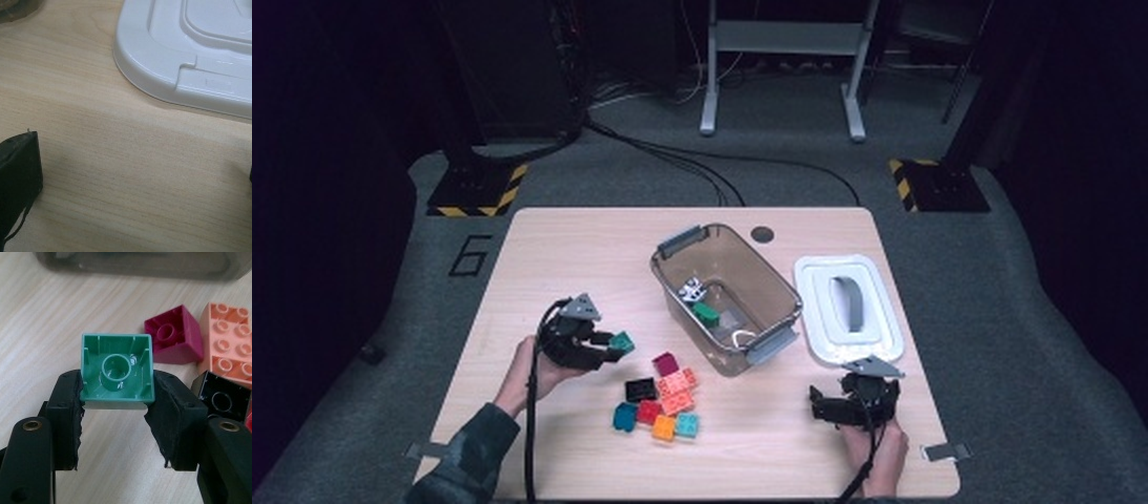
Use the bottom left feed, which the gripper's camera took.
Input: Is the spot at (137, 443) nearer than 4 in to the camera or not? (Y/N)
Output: N
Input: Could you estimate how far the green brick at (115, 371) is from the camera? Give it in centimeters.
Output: 11.5 cm
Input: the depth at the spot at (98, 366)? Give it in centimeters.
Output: 11.5 cm
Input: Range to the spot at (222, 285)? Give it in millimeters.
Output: 223 mm
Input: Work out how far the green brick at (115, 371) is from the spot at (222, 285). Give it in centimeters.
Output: 16.4 cm
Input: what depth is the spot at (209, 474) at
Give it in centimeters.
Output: 7.4 cm
